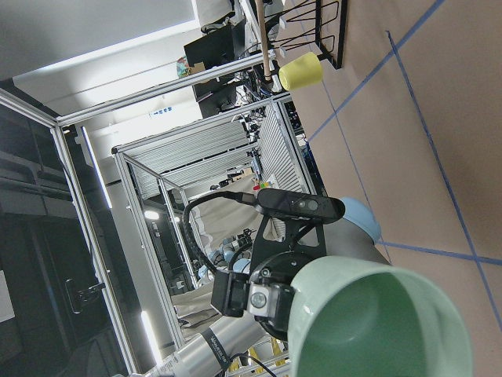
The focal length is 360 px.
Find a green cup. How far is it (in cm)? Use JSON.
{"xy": [366, 318], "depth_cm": 26.5}
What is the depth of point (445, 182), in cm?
65.1
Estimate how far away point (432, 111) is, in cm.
61.9
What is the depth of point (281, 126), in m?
2.14
